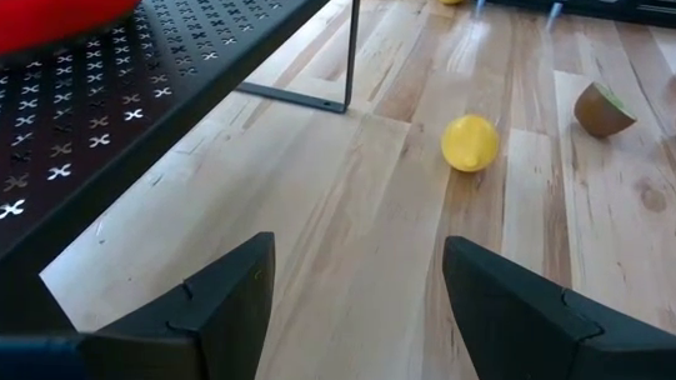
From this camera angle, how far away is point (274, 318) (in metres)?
0.231

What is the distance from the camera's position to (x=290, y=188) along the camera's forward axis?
30.9cm

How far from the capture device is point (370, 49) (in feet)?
1.605

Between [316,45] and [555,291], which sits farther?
[316,45]

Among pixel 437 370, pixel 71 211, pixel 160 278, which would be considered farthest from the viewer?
pixel 160 278

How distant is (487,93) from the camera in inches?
16.78

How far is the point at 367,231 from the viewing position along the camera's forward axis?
281 mm

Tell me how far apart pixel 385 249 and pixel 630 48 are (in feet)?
1.583

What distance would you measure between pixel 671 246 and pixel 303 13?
0.960 feet

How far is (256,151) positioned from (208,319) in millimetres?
287

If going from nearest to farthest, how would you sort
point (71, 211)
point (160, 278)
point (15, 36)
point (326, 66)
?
point (71, 211)
point (15, 36)
point (160, 278)
point (326, 66)

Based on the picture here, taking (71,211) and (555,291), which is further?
(71,211)

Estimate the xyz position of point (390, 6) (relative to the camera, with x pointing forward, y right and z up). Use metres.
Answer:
(0.593, 0.076, 0.268)

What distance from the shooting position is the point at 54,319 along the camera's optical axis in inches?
4.44

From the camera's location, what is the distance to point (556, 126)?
385 mm

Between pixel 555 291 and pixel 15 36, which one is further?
pixel 15 36

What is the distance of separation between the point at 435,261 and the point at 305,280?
0.279ft

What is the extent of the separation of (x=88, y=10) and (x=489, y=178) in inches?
11.24

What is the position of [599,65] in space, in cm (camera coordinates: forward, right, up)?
(48.6, 31.0, 14.8)

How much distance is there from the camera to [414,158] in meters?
0.342

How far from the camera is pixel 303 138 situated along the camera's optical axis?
35.5cm

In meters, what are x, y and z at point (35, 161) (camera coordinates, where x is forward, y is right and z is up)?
(0.118, -0.091, 0.008)

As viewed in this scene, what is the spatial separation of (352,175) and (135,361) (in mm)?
285
